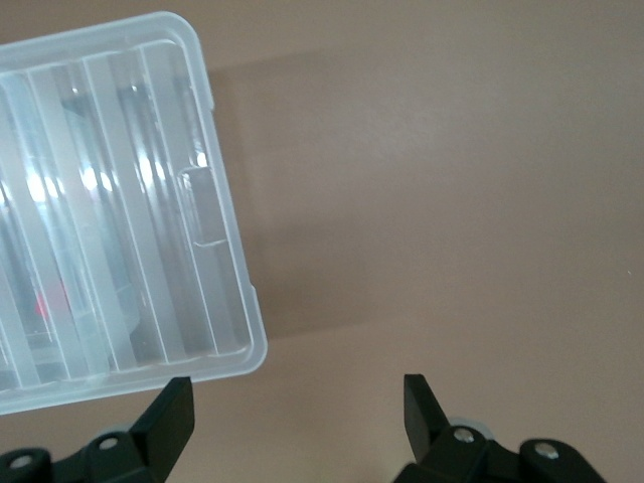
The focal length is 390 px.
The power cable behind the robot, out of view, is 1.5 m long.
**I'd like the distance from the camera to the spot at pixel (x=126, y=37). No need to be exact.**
39 cm

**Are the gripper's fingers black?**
Yes, they are black

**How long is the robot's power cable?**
1.5 m

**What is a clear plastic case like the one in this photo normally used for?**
Storing small items

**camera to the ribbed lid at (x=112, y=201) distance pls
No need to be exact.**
44 cm

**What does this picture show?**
A translucent plastic case with a ribbed surface lies on a plain tan surface, with two black gripper fingers at the bottom edge.

